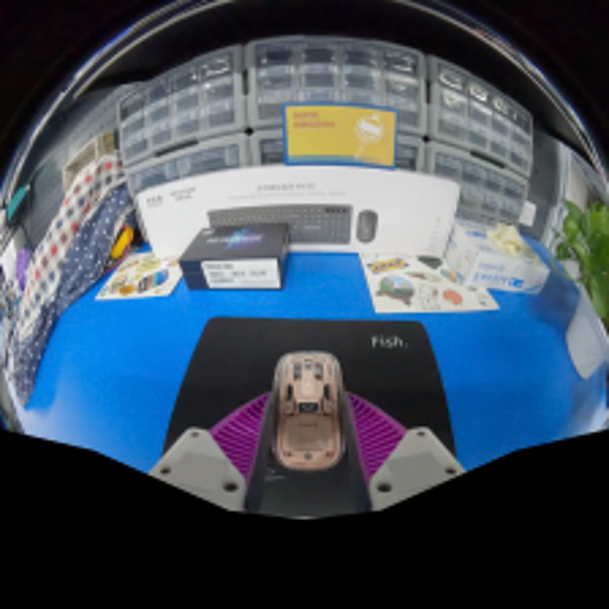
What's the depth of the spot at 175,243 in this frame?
375 millimetres
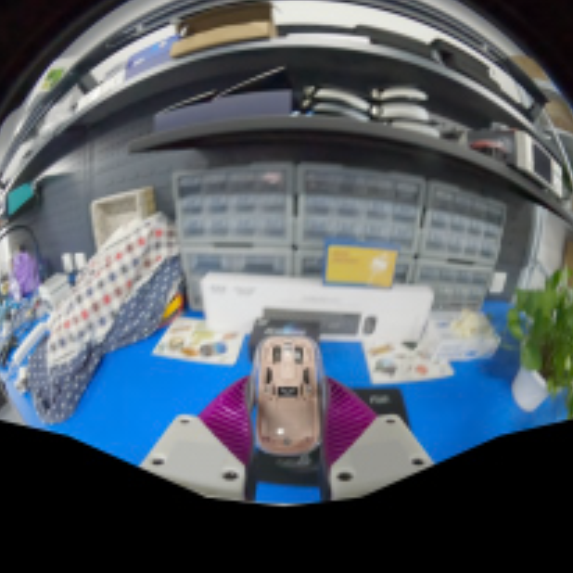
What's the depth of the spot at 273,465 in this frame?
292 millimetres
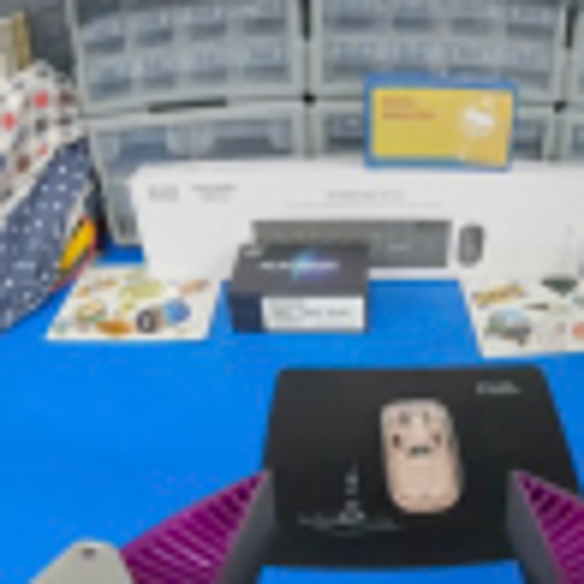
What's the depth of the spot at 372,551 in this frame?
350 millimetres
